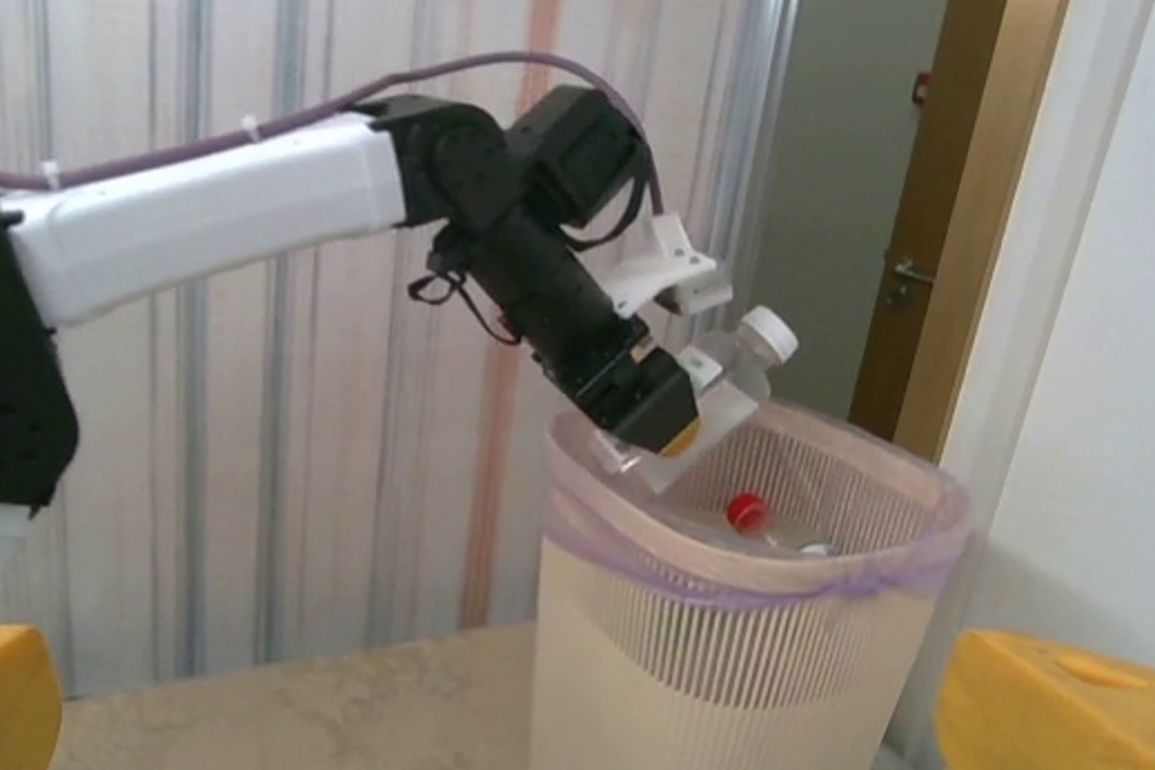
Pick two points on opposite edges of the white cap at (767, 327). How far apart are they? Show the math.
Physical size ≈ 4.0 cm
Edges: (750, 311), (793, 353)
Size in pixels = √((793 - 750)² + (353 - 311)²) = 60 px
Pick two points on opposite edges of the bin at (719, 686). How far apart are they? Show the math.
Physical size ≈ 24.9 cm
Edges: (536, 638), (912, 659)
Size in pixels = √((912 - 536)² + (659 - 638)²) = 377 px
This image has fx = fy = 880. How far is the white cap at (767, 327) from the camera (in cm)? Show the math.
Depth = focal length · physical size / size in pixels = 880 · 4.0 / 60 = 58.7 cm
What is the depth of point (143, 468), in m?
0.772
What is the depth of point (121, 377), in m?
0.741
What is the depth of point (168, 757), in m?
0.688
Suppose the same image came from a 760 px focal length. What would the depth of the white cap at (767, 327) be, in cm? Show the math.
Depth = focal length · physical size / size in pixels = 760 · 4.0 / 60 = 50.7 cm
